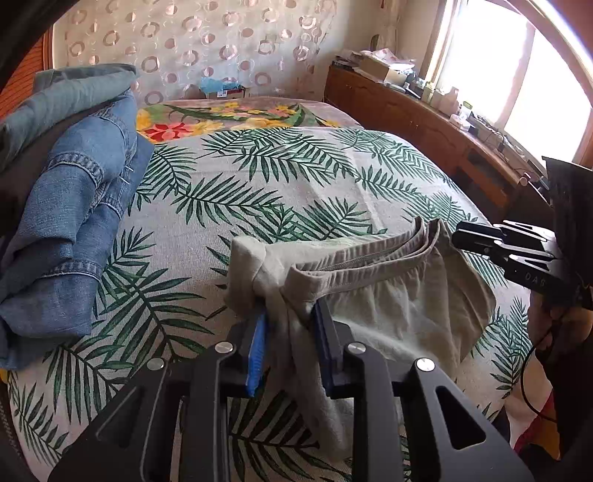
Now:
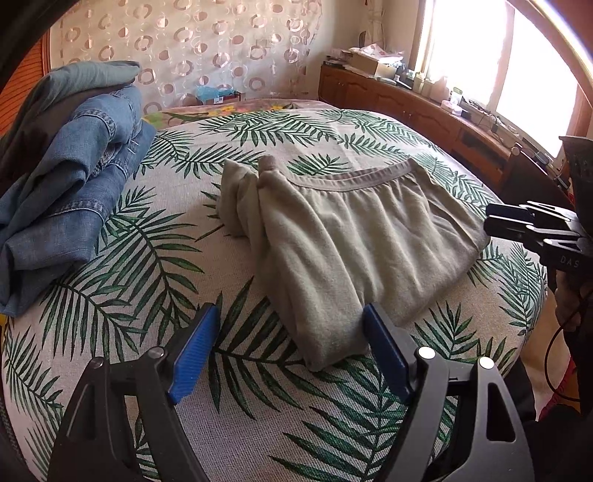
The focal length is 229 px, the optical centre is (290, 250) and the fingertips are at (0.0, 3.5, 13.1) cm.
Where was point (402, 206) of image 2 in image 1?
[423, 290]
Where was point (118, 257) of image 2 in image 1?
[121, 327]
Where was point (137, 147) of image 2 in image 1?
[131, 174]
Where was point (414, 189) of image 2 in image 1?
[438, 269]
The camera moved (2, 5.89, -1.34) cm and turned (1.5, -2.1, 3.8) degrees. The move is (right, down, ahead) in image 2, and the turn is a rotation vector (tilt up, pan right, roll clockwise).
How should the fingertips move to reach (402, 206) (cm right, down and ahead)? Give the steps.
Same point in image 1: (423, 290)
Lens distortion: too large to triangulate
Estimated depth ≈ 16.8 cm
Right of the camera ≈ 9.1 cm
Down from the camera ≈ -3.5 cm
Offset = (right, down, depth) - fingertips = (9.1, -3.5, 16.8) - (0.0, 3.5, 13.1) = (9.1, -7.0, 3.7) cm
Between the fingers? no
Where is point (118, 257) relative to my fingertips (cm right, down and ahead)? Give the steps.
Same point in image 1: (121, 327)
Lens distortion: too large to triangulate
Estimated depth ≈ 13.7 cm
Right of the camera ≈ -13.0 cm
Down from the camera ≈ 0.6 cm
Offset = (right, down, depth) - fingertips = (-13.0, 0.6, 13.7) - (0.0, 3.5, 13.1) = (-13.0, -2.9, 0.6) cm
Between the fingers? no
